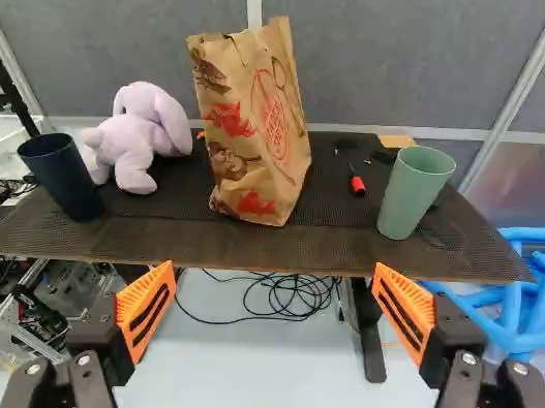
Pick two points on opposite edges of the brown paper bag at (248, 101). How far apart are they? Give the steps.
True span ≈ 34.0 cm
Opposite edges: (240, 32), (265, 225)
Apparent span = sqrt((265 - 240)^2 + (225 - 32)^2) = 195 px
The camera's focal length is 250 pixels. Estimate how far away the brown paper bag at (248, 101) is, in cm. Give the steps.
Distance from the camera = focal length * true span / apparent span = 250 * 34.0 / 195 = 43.6 cm
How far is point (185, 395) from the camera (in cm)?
83.3
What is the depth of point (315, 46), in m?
0.824
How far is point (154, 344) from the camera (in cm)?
95.7
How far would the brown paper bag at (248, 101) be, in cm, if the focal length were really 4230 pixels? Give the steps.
Distance from the camera = focal length * true span / apparent span = 4230 * 34.0 / 195 = 737.5 cm
